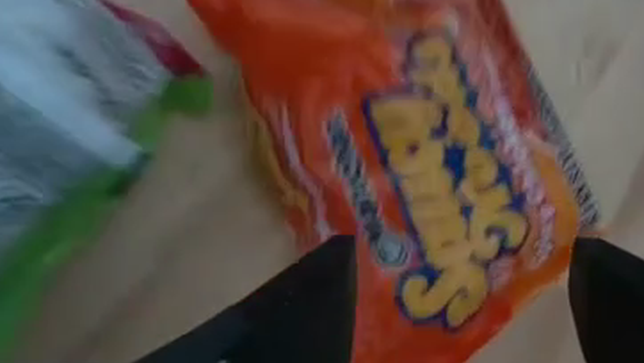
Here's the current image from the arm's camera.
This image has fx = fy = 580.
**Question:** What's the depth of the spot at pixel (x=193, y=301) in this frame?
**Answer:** 7.3 inches.

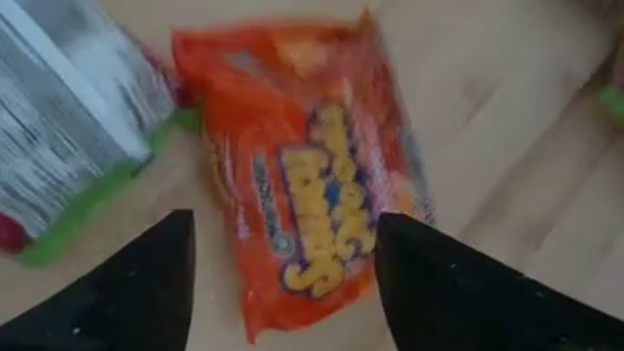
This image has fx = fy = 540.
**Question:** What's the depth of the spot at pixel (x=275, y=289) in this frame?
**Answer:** 9.9 inches.

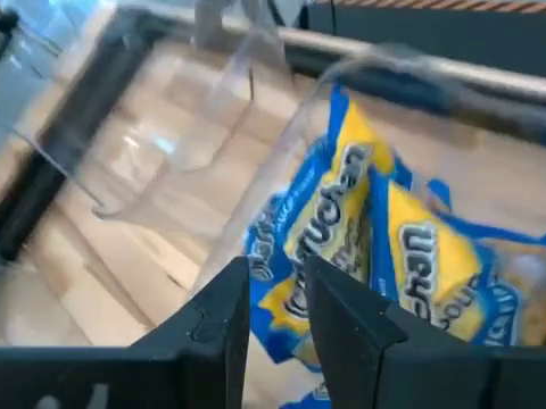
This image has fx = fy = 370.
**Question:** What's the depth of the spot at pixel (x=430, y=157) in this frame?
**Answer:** 9.9 inches.

